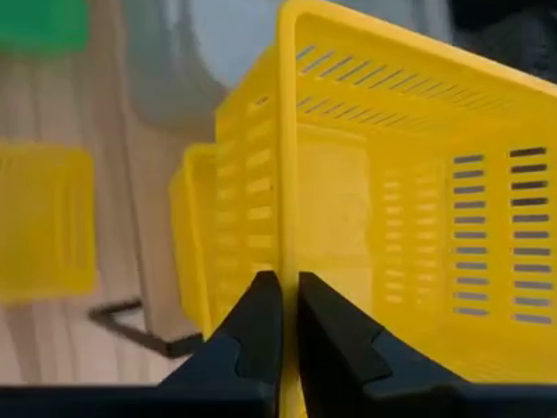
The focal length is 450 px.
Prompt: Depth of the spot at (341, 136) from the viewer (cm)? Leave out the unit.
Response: 21.9

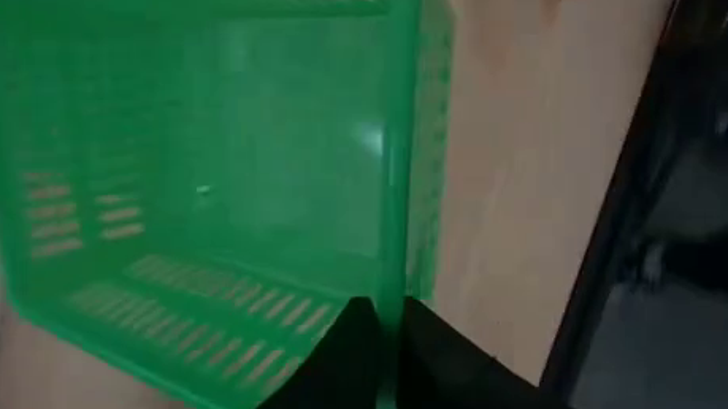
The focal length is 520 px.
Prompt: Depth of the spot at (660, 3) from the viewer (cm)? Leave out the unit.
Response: 28.5

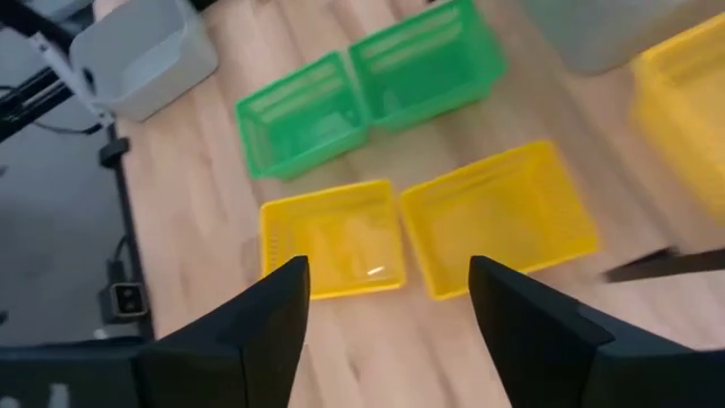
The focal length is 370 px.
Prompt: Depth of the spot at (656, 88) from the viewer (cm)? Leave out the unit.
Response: 19.9

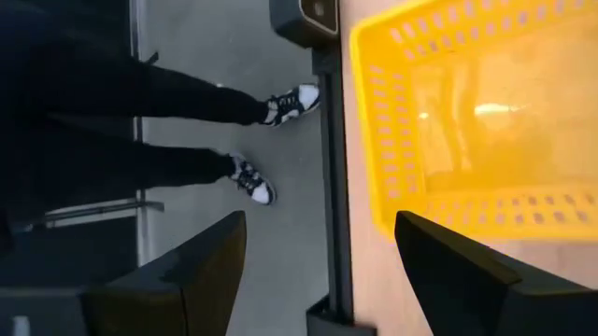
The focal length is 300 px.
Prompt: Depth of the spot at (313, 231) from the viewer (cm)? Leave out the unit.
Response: 112.6

